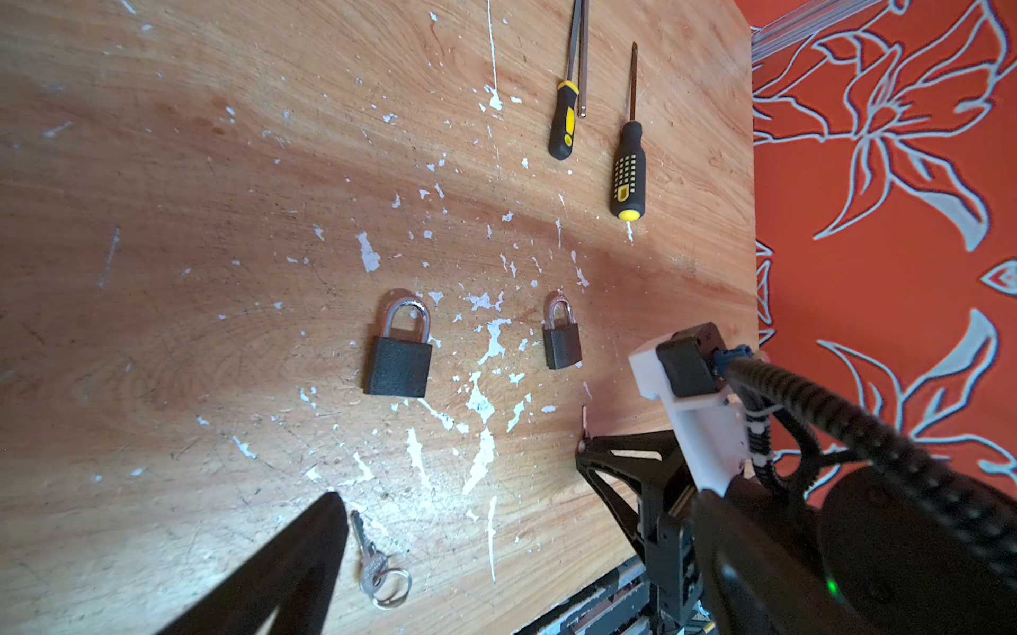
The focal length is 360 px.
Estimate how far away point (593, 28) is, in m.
0.333
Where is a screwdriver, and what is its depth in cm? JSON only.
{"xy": [630, 157], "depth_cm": 32.8}
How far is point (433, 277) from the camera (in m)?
0.217
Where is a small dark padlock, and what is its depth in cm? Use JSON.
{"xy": [397, 360], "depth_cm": 19.0}
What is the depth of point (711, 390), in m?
0.191
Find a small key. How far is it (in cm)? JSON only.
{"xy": [372, 559], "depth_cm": 18.7}
